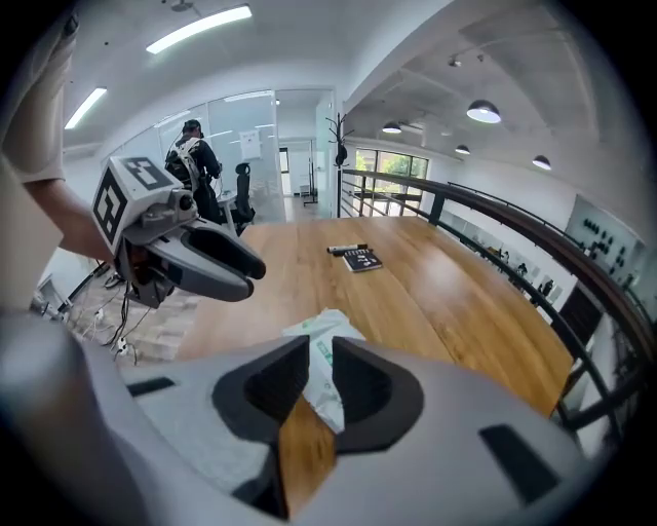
Query: How far back from the lens is the point at x=220, y=190? I need it in m. Tell me briefly.
Result: Close to 2.24 m.
Query: Depth check: is the point at x=262, y=136 in front of the pack at x=324, y=345 from the camera's point of view? Write 1 for yes and 0 for no. Not visible? Then just say "null".
Result: 0.
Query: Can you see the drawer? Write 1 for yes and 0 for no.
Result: 0
Query: What's the distance from my viewpoint to the point at x=306, y=165? I need it in m. Answer in a sentence.
Result: The camera is 4.37 m from the point at x=306, y=165.
